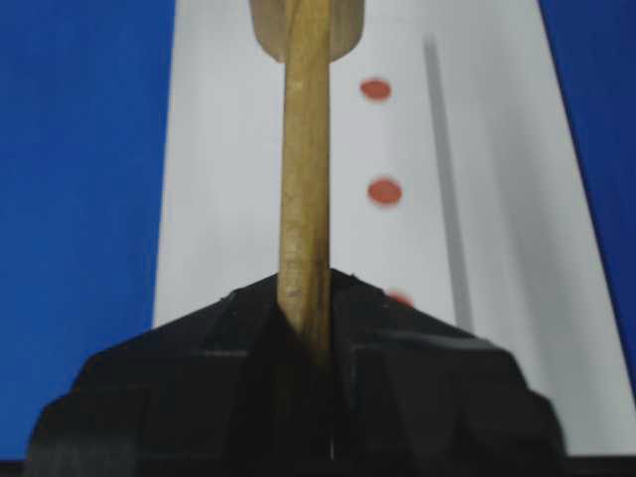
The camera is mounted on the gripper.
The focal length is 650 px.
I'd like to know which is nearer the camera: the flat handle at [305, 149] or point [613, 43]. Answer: the flat handle at [305, 149]
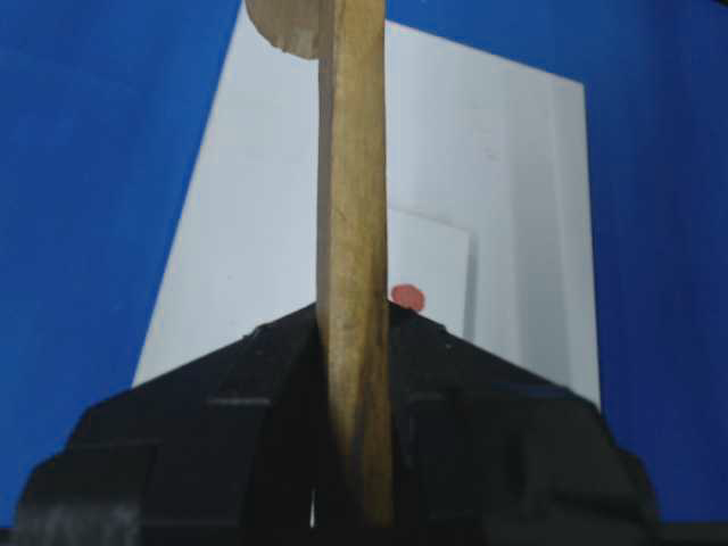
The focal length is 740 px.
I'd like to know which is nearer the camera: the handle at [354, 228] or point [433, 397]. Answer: point [433, 397]
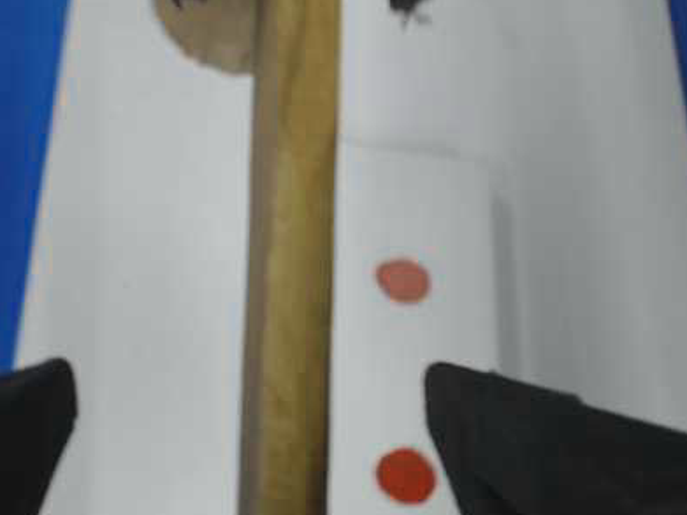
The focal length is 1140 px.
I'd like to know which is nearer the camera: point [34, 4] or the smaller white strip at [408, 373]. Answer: the smaller white strip at [408, 373]
